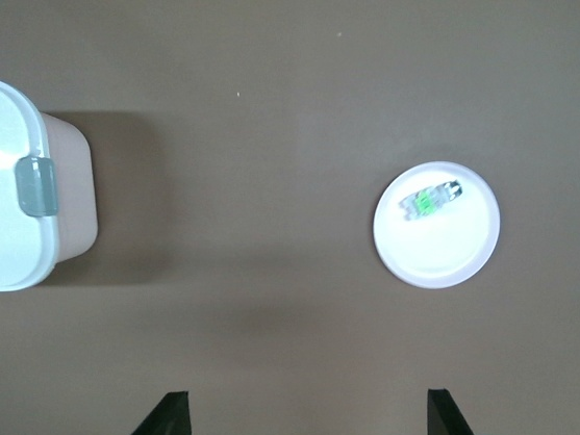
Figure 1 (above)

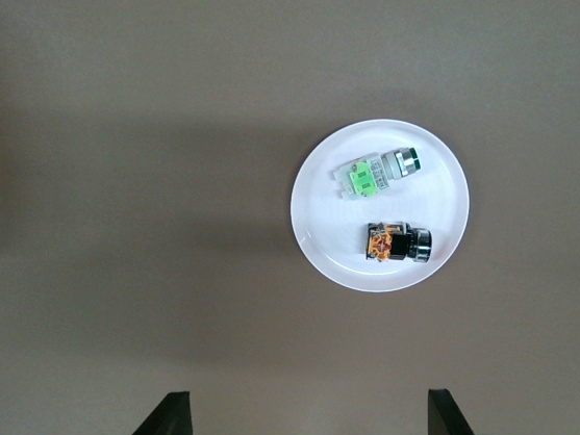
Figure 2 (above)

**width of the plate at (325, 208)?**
Approximately 0.183 m.

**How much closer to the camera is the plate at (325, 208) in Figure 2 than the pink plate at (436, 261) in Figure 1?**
0.180 m.

